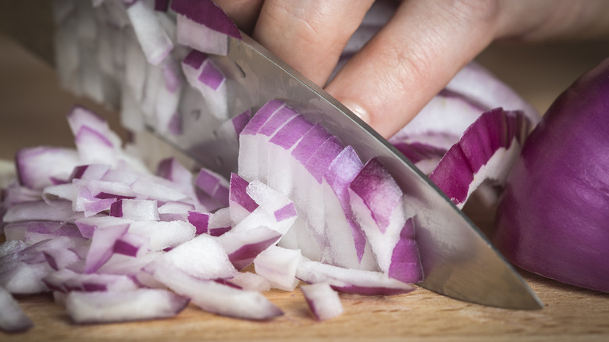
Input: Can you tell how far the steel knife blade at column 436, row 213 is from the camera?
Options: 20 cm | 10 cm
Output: 20 cm
